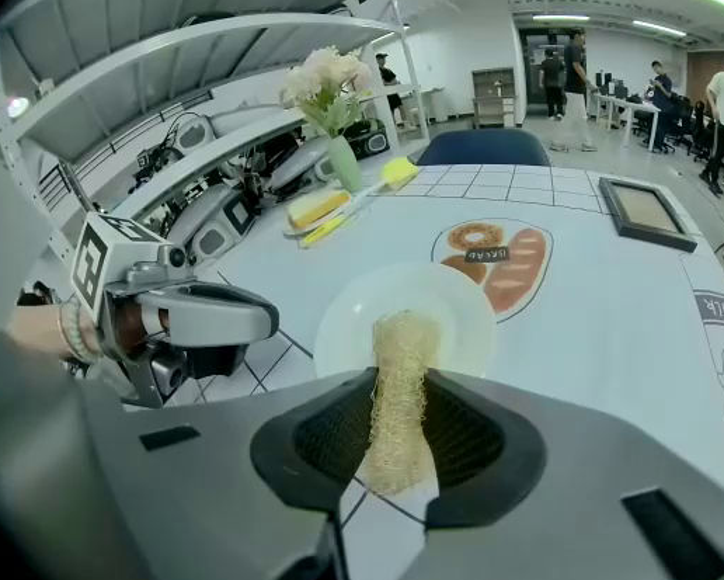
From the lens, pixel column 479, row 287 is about 16.3 cm away.
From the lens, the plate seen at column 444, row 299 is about 17.8 cm away.
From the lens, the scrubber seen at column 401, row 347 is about 10.3 cm away.
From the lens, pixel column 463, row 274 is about 17.8 cm away.
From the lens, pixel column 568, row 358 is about 10.5 cm away.
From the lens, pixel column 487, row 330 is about 13.8 cm away.
